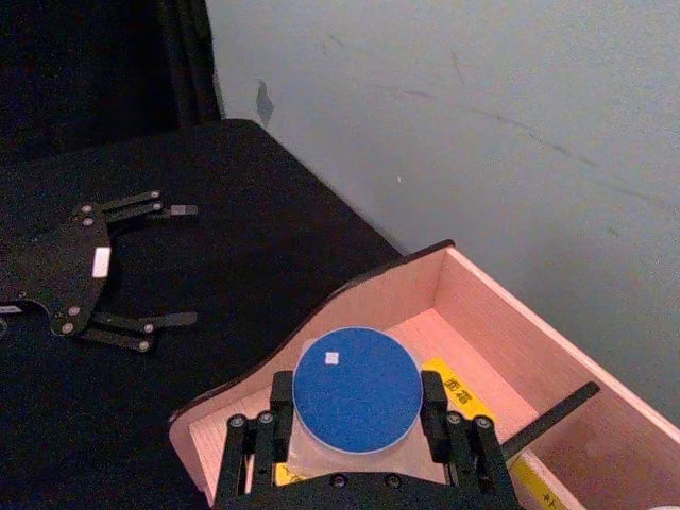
How far into the scene is the surface at (125, 98), counting from the camera? [m]
0.75

How far into the scene is the surface at (189, 252), counting from the camera? [m]
0.46

How far into the scene is the watermelon frost seen at (355, 385), counting from the camera? [m]
0.15

How far into the scene is the surface at (378, 91), counting from the camera? [m]
0.41

How far into the scene is the surface at (175, 485), counting from the camera? [m]
0.28

